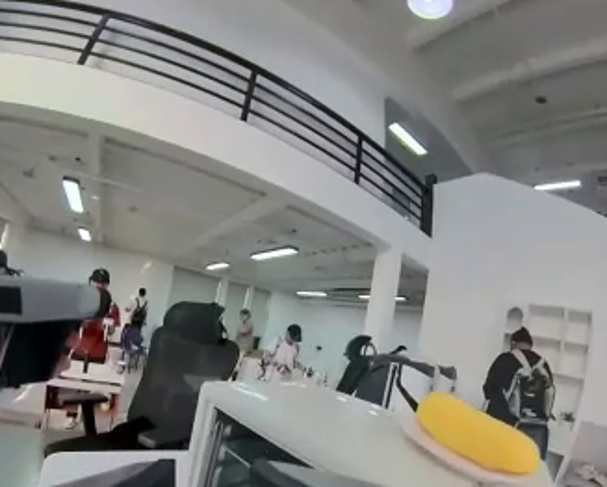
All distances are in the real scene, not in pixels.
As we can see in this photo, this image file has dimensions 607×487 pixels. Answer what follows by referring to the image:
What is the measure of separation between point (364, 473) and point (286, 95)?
3572 mm

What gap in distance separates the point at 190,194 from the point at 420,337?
144.01 inches

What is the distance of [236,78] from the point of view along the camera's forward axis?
2889 millimetres

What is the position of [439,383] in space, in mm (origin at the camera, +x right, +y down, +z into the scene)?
(1530, 1375, 2775)

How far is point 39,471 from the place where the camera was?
715 mm

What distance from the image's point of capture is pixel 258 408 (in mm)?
282

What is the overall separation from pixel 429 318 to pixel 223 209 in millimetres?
3203

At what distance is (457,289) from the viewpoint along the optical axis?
3.68m

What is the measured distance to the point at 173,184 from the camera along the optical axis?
3293 mm

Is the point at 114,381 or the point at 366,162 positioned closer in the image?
the point at 114,381

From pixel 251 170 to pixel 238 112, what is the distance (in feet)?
2.56

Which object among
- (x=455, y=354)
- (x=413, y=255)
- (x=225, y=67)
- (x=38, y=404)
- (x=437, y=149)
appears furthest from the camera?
(x=437, y=149)

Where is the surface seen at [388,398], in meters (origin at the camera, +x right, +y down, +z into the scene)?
(0.902, 1.417, 2.490)

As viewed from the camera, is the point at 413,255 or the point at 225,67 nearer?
the point at 225,67

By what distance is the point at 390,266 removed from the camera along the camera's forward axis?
3.60 m

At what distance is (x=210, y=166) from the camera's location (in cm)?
243.3

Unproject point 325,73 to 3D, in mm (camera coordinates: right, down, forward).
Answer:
(409, -2371, 3971)

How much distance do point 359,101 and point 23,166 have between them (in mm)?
4641

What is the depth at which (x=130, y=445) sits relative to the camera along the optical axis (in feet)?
2.51

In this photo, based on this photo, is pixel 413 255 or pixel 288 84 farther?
pixel 413 255

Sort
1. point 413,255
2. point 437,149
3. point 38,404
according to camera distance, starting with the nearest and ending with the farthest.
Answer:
point 38,404 → point 413,255 → point 437,149

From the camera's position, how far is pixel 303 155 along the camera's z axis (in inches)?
113.32

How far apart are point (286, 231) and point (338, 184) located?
60.24 inches
